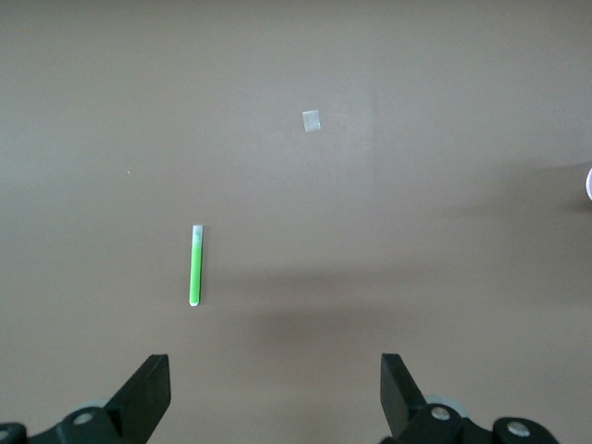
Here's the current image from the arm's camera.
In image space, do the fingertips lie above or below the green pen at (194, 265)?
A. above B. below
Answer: B
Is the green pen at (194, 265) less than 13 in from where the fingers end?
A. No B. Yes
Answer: A
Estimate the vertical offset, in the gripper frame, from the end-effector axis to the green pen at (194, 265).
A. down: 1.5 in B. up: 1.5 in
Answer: A
